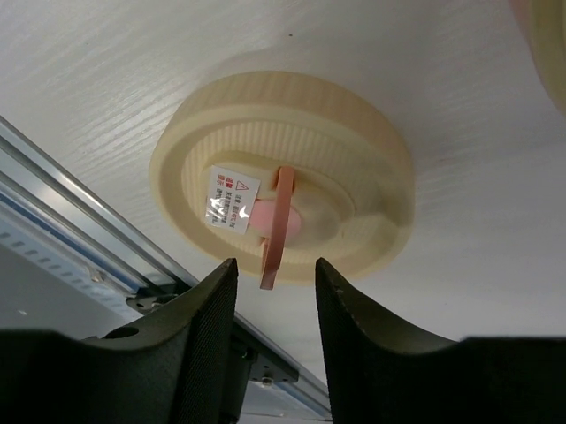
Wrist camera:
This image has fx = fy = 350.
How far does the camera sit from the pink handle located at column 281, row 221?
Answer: 0.127 metres
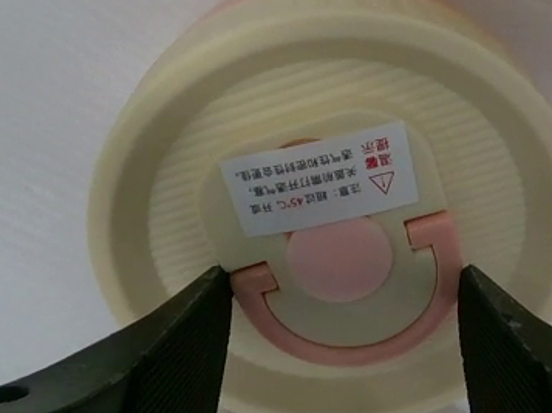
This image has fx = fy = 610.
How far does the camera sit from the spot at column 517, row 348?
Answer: 0.092 metres
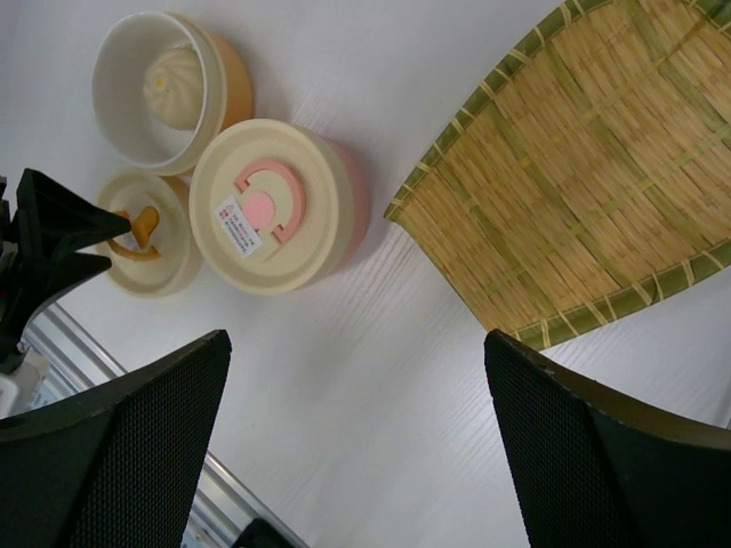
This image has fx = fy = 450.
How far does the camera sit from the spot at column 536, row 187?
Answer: 0.286 metres
